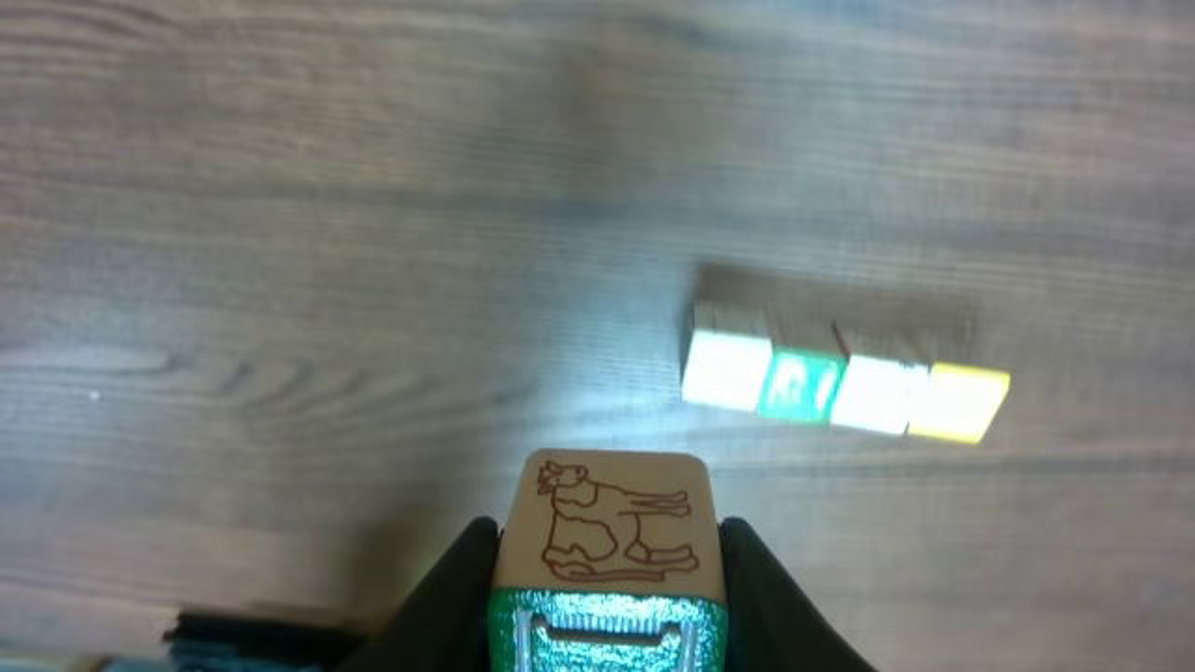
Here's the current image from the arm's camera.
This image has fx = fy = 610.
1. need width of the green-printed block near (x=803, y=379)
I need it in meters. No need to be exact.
0.03 m
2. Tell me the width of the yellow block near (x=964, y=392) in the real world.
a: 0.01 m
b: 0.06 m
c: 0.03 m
c
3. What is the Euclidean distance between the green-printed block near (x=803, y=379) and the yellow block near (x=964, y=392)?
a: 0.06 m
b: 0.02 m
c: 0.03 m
a
